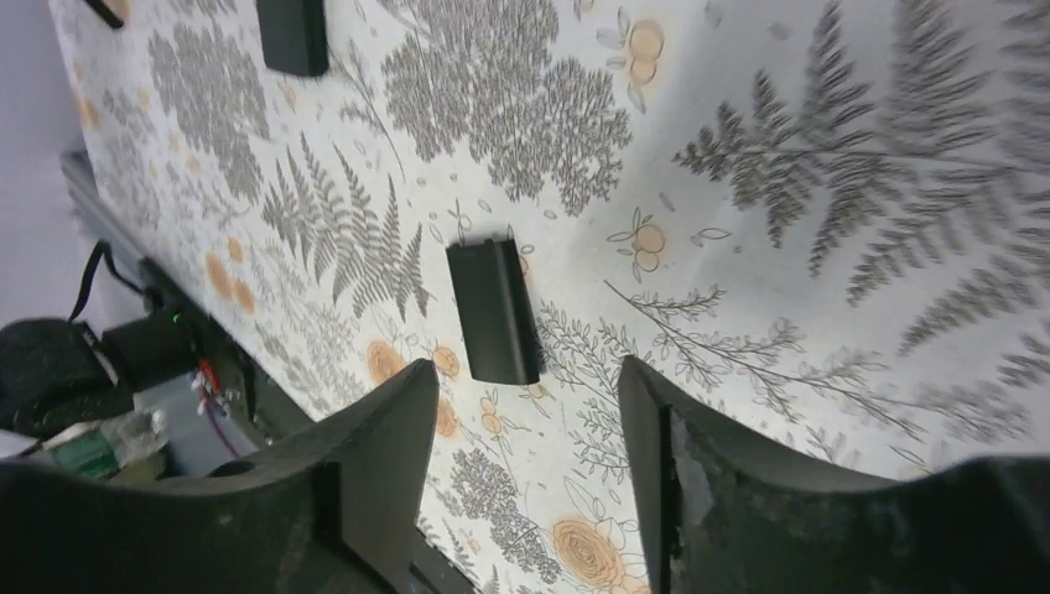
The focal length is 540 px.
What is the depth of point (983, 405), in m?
0.136
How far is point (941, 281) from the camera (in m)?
0.133
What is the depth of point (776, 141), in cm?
14.5
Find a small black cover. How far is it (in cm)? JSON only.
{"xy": [493, 308], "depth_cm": 22.8}
